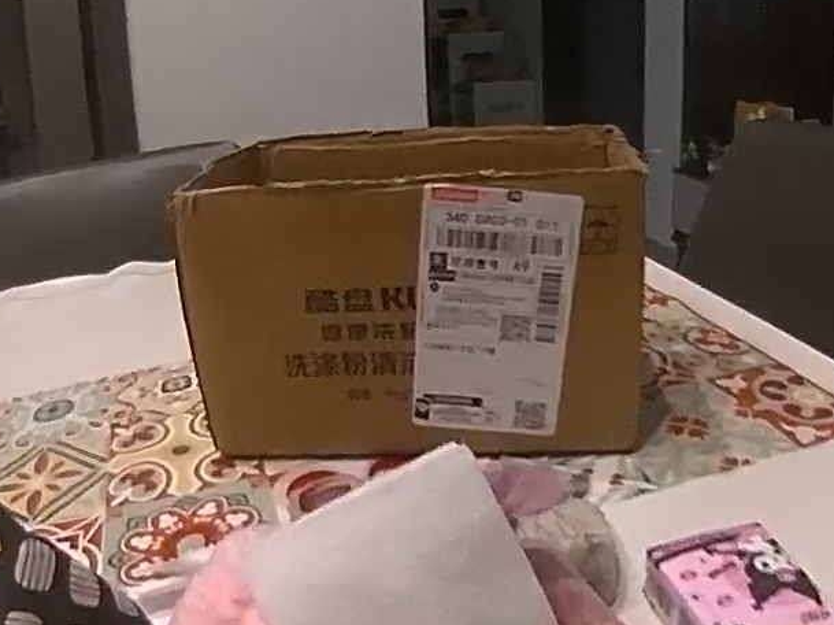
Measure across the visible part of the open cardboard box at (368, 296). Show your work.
Actual span ≈ 22.8 cm
Endpoints: (183, 303), (643, 287)
Span in pixels = √((643 - 183)² + (303 - 287)²) = 460 px
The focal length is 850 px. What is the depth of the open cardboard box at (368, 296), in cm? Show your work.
Distance = focal length × actual span / span in pixels = 850 × 22.8 / 460 = 42.1 cm
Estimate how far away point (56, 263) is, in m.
0.778
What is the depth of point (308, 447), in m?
0.437
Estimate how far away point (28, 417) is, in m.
0.495
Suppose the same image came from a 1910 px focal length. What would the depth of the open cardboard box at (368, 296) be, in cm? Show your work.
Distance = focal length × actual span / span in pixels = 1910 × 22.8 / 460 = 94.7 cm
